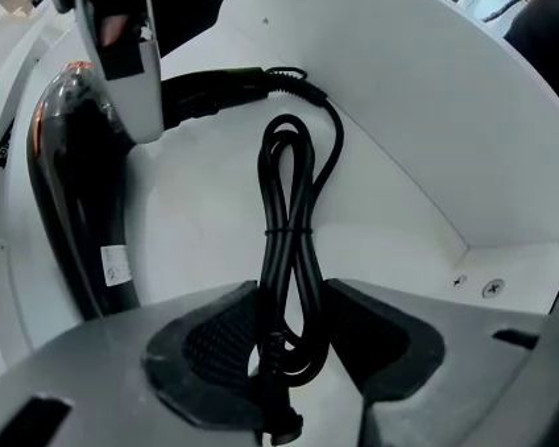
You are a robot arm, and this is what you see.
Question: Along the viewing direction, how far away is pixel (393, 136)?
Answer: Pixel (393, 136) appears at a camera distance of 12.6 cm.

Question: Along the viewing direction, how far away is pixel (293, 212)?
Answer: Pixel (293, 212) appears at a camera distance of 10.2 cm.

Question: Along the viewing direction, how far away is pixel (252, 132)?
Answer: Pixel (252, 132) appears at a camera distance of 15.2 cm.

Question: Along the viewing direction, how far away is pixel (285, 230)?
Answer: Pixel (285, 230) appears at a camera distance of 10.1 cm.

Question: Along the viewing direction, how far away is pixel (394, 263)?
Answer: Pixel (394, 263) appears at a camera distance of 14.0 cm.

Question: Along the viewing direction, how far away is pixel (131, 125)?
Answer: Pixel (131, 125) appears at a camera distance of 9.8 cm.

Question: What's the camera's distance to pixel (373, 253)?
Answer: The distance between the camera and pixel (373, 253) comes out to 14.2 cm.

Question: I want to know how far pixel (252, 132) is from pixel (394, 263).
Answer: Pixel (252, 132) and pixel (394, 263) are 15.4 cm apart.

